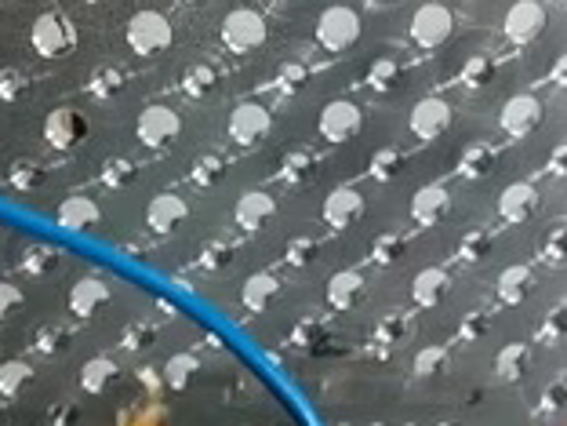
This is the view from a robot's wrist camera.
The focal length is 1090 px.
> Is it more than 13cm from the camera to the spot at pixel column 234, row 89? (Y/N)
Y
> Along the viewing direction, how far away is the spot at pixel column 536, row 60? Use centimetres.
23.6
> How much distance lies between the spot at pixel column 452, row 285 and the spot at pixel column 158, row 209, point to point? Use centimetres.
7.0
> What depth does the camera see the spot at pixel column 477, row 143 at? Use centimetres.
24.3
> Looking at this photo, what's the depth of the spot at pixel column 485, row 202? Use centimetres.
24.7
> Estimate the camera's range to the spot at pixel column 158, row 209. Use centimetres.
25.1
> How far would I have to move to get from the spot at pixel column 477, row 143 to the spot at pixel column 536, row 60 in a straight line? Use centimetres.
2.2
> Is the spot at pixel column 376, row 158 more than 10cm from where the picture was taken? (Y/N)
Y
